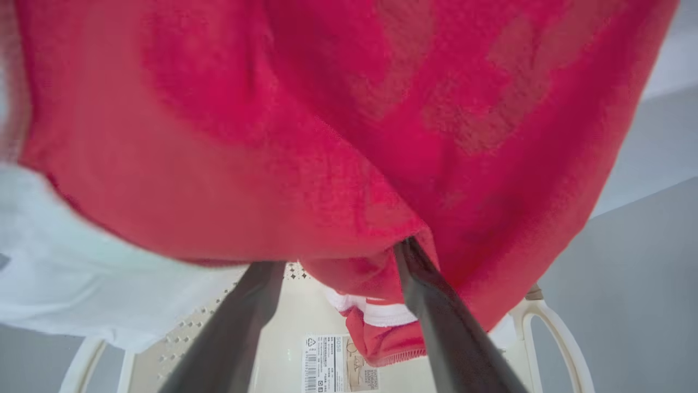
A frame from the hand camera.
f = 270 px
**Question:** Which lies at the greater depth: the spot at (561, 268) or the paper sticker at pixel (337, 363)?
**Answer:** the spot at (561, 268)

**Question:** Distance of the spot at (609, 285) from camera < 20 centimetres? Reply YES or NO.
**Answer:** NO

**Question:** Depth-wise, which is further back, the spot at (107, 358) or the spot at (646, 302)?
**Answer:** the spot at (646, 302)

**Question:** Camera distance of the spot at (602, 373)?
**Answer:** 28.5 centimetres

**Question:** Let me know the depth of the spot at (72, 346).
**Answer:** 25.2 centimetres

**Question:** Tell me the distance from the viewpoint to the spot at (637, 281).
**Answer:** 34.0 centimetres

